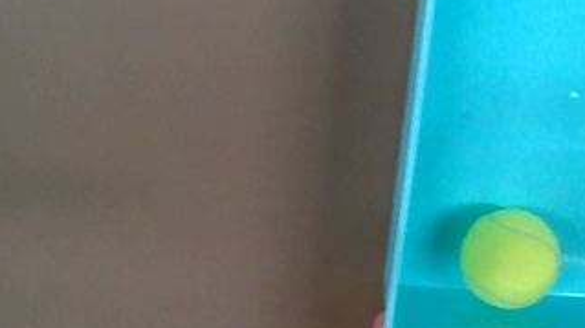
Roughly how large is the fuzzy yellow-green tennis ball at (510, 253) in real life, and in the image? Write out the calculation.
True size: about 6.5 cm
Opposite edges: (510, 209), (510, 308)
Size in the image = 308 - 209 = 99 px
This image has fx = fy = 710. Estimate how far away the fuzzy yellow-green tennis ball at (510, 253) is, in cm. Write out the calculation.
Distance = focal length * true size / size in the image = 710 * 6.5 / 99 = 46.6 cm
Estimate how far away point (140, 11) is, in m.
0.456
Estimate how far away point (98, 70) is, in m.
0.469
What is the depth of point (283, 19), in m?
0.460
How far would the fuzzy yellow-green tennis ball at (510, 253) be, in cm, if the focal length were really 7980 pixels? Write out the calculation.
Distance = focal length * true size / size in the image = 7980 * 6.5 / 99 = 523.9 cm
